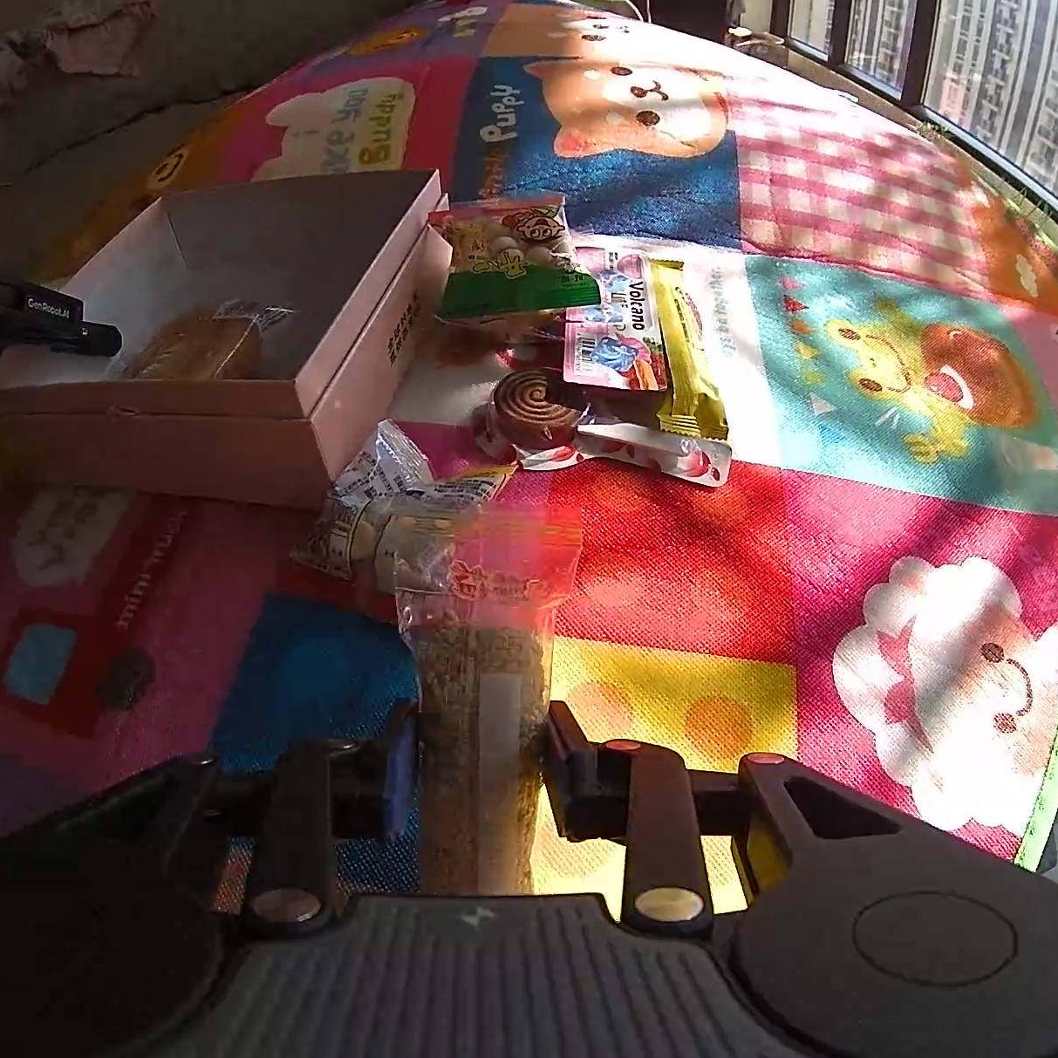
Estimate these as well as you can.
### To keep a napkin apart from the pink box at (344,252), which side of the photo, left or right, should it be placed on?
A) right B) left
A

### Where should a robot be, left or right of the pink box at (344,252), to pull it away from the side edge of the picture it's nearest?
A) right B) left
A

